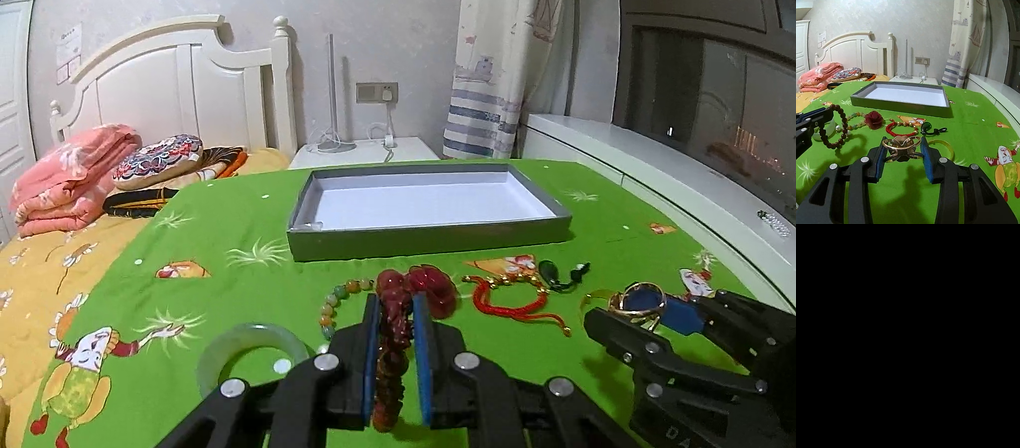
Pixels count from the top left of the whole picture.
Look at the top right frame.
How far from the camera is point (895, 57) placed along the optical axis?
118.5 centimetres

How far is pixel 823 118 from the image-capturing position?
0.374 ft

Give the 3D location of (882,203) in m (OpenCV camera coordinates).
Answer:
(-0.033, 0.121, 0.099)

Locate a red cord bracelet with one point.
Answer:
(901, 129)

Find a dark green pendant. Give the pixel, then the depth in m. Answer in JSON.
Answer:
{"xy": [926, 127], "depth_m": 0.229}

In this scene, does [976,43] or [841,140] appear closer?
[841,140]

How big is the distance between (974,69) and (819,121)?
0.89 meters

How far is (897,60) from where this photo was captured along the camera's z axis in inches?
47.35

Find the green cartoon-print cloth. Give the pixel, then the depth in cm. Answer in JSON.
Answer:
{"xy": [980, 137], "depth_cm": 20.2}

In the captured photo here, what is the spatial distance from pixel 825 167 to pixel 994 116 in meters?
0.48

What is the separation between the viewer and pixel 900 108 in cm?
28.2

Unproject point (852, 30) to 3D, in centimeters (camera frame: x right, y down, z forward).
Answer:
(-77.0, -116.4, 101.1)

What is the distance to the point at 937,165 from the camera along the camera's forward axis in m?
0.07

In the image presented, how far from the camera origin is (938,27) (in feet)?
2.97

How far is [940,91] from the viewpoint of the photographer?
399 mm

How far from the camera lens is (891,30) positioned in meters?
1.00

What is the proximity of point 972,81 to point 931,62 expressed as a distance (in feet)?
2.24

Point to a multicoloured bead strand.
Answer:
[856, 121]

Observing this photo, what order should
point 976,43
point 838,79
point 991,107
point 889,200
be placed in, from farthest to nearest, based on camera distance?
point 838,79, point 976,43, point 991,107, point 889,200

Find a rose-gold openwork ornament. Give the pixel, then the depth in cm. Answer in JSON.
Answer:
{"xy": [901, 146], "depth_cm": 9.9}

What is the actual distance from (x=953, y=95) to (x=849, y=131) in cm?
38.8

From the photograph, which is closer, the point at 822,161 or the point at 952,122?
the point at 822,161

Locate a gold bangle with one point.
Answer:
(944, 146)
